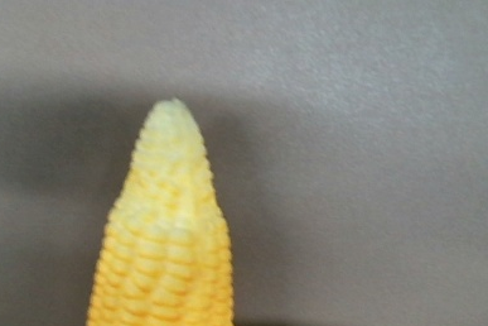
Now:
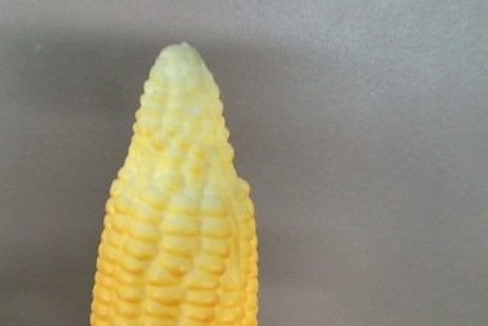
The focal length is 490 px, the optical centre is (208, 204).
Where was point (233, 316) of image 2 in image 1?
moved
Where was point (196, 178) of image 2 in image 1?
moved
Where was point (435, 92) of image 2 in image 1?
[445, 85]
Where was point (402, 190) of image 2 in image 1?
[401, 231]
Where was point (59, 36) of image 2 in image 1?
out of view
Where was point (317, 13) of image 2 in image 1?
out of view
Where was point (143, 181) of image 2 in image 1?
moved
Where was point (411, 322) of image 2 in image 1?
out of view
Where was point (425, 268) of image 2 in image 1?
out of view
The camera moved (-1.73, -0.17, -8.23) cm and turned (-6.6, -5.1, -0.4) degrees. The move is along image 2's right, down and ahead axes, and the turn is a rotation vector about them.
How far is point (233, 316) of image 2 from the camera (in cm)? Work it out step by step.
Match in image 1: it moved, so can't triangulate
Depth by eye ≈ 10.9 cm
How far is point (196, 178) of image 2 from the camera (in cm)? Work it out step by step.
Match in image 1: it moved, so can't triangulate
Depth by eye ≈ 10.6 cm
